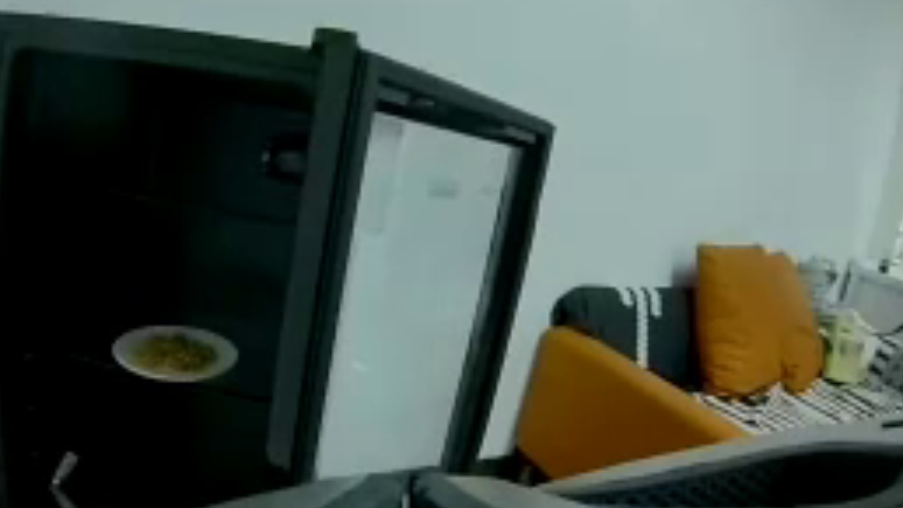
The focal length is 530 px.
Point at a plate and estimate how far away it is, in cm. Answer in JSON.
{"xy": [120, 348], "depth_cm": 61.0}
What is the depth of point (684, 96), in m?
1.49
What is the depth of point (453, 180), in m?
0.61
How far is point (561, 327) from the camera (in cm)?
143.6
